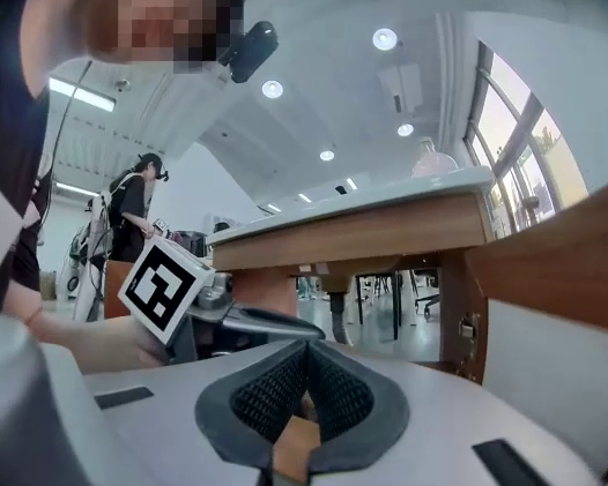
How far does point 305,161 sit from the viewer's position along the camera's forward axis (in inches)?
272.33

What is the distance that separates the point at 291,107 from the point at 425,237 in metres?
6.090

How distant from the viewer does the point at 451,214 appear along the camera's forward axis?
0.186 meters

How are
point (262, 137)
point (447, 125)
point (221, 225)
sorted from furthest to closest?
point (262, 137)
point (447, 125)
point (221, 225)

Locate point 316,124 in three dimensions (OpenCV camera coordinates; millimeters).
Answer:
(375, -3952, 5223)

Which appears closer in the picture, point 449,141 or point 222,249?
point 222,249

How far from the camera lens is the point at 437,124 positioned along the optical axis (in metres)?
4.134

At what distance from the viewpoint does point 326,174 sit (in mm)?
7545

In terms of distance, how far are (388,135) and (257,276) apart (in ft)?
22.172

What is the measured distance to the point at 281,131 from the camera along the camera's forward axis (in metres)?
5.557

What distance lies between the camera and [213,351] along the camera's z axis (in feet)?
0.411

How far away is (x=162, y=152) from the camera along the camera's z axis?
2.484 meters

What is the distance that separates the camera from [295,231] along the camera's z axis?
316 mm

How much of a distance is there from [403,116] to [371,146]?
1644 millimetres

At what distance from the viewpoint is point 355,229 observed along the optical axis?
0.256 metres

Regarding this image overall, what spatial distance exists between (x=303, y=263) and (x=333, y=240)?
0.066 metres

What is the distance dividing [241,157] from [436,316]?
310.79 inches

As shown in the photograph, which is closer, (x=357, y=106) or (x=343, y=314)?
(x=343, y=314)

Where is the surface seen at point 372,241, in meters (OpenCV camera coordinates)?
(0.098, -0.002, 0.239)

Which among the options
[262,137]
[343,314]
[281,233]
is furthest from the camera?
[262,137]

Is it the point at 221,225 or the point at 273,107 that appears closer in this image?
the point at 221,225

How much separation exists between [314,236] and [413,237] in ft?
0.497

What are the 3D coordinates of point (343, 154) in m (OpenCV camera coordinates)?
(1.527, -3.487, 6.375)
